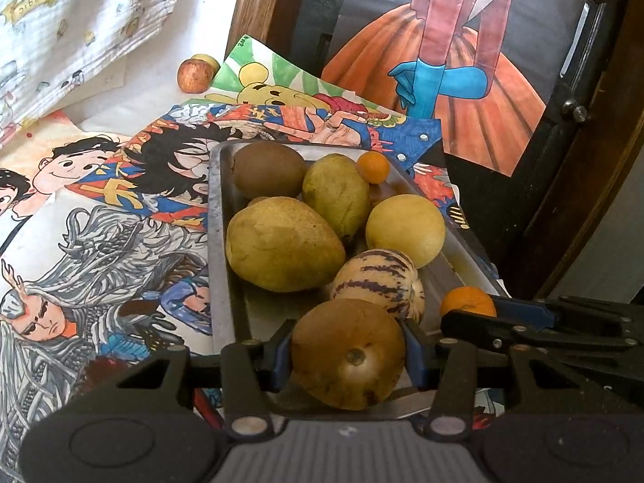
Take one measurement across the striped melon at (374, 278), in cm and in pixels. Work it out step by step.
Real span ≈ 4.6 cm
Endpoints: (342, 267), (424, 295)
Span in the image = √((424 - 342)² + (295 - 267)²) = 87 px
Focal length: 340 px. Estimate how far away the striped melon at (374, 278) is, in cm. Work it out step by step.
Distance from the camera = focal length × real span / span in the image = 340 × 4.6 / 87 = 18.0 cm
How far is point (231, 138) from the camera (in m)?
0.373
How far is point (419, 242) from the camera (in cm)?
23.0
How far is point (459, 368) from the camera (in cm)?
8.3
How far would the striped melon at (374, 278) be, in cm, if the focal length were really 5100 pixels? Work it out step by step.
Distance from the camera = focal length × real span / span in the image = 5100 × 4.6 / 87 = 269.7 cm
